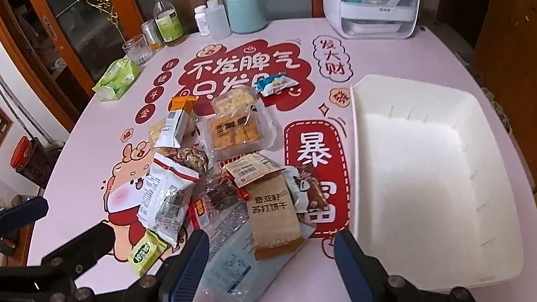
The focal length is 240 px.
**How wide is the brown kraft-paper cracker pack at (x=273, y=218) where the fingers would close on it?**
Around 5.9 centimetres across.

